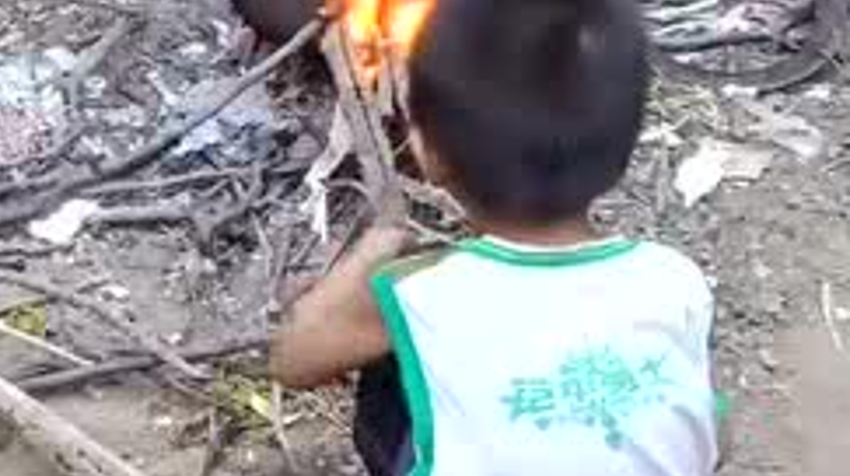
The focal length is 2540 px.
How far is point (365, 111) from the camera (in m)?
3.68
